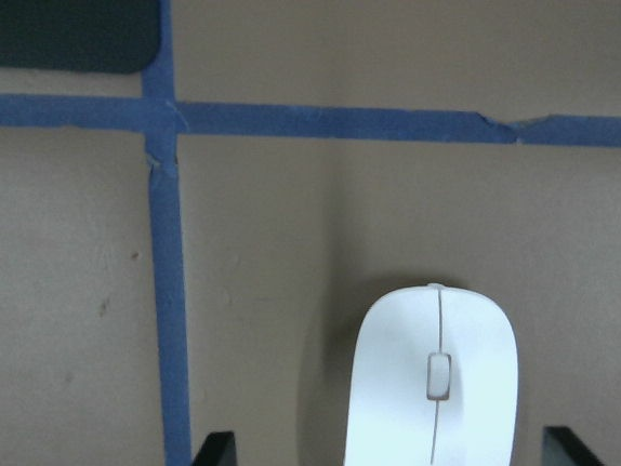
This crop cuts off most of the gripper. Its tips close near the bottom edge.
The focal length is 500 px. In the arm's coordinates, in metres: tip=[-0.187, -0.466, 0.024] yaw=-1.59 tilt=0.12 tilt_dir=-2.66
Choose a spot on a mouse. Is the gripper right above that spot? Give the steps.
Mouse: pixel (436, 373)
Spot straight below the gripper: (384, 435)
Offset right in the picture ≈ 0.017 m
Offset up in the picture ≈ 0.021 m
Picture right, in the arm's axes = (cos(yaw), sin(yaw)) = (cos(-1.59), sin(-1.59)) = (-0.019, -1.000)
Picture up, in the arm's axes = (-sin(yaw), cos(yaw)) = (1.000, -0.019)
Move = offset right · picture right + offset up · picture up = 0.017 · (-0.019, -1.000) + 0.021 · (1.000, -0.019) = (0.021, -0.017) m
Goal = tip + move = (-0.187, -0.466) + (0.021, -0.017) = (-0.166, -0.483) m
Distance to move = √(0.021² + (-0.017)²) = 0.027 m
Lined up (within 0.02 m)? 0.027 ≥ 0.02, so no
